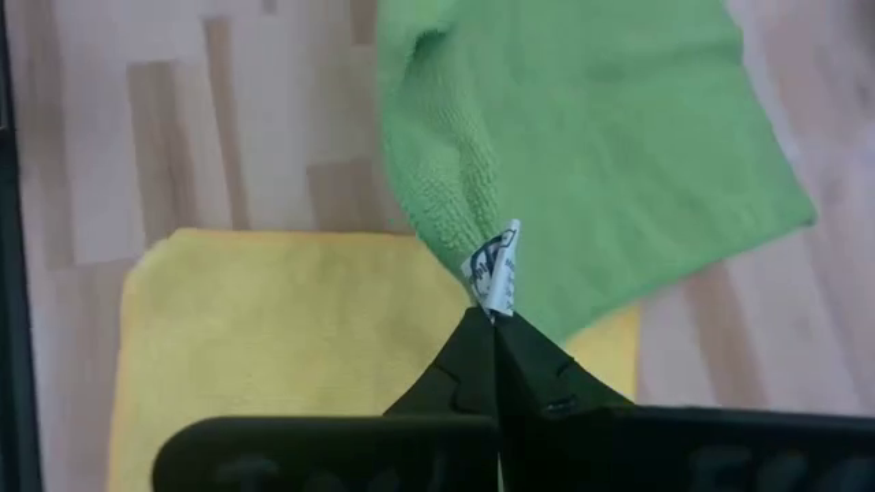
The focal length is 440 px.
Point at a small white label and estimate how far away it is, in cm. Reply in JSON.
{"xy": [498, 267], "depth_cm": 10.6}
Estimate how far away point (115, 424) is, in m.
0.217
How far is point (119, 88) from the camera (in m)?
0.246
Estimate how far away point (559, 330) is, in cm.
25.8
